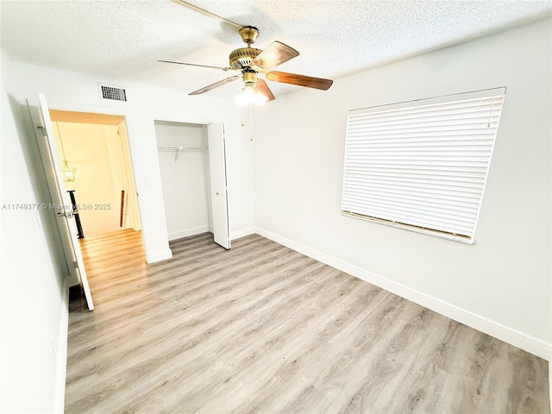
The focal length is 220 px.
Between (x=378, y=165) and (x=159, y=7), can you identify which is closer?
(x=159, y=7)

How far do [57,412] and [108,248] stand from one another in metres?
3.08

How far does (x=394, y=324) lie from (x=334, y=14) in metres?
2.64

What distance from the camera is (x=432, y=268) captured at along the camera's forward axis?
2258mm

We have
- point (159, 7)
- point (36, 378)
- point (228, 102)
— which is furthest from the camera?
point (228, 102)

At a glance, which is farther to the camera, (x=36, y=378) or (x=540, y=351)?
(x=540, y=351)

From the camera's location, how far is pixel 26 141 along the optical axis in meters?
2.22

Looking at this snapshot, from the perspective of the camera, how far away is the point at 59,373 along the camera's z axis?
155 cm

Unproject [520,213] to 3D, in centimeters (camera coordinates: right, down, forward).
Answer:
(194, 5, 174)

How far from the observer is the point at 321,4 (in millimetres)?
1397

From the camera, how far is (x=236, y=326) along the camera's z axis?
2.10 meters

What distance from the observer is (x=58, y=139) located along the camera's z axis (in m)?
4.42

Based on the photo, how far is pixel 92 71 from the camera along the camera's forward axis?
2.46m

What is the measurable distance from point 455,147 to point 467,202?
0.50 m

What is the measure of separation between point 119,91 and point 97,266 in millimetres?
2471

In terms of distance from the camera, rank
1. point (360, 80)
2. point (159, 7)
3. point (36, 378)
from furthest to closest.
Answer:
1. point (360, 80)
2. point (159, 7)
3. point (36, 378)

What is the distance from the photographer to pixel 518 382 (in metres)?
1.59

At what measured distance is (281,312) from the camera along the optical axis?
2.29 meters

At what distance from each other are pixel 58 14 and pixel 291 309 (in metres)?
3.00

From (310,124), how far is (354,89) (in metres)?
0.73

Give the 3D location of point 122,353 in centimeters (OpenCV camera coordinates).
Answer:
(-127, 121, 182)

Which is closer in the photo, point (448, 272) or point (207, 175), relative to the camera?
point (448, 272)

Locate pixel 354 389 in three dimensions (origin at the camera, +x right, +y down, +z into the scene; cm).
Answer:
(55, 129, 155)
